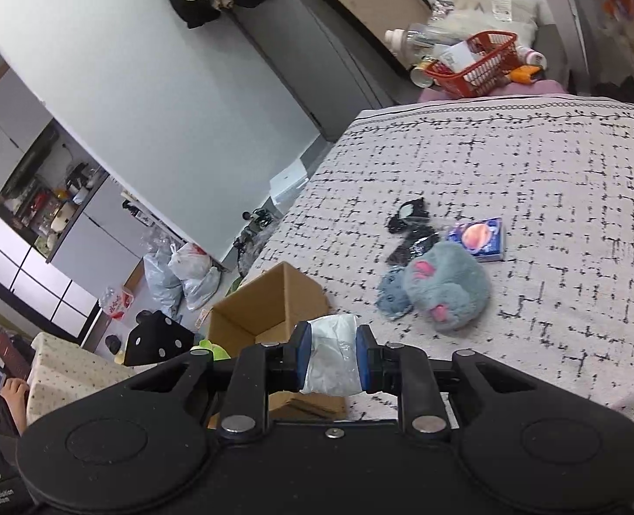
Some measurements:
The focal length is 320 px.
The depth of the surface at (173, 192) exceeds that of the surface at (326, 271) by 0.8 metres.
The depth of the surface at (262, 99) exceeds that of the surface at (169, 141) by 0.2 metres.
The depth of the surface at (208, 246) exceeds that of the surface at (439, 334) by 1.2 metres.
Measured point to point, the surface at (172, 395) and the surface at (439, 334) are 0.3 metres apart.
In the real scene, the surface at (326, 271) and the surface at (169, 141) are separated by 1.1 metres, point to point.
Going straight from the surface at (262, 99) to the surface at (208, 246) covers 0.8 metres.
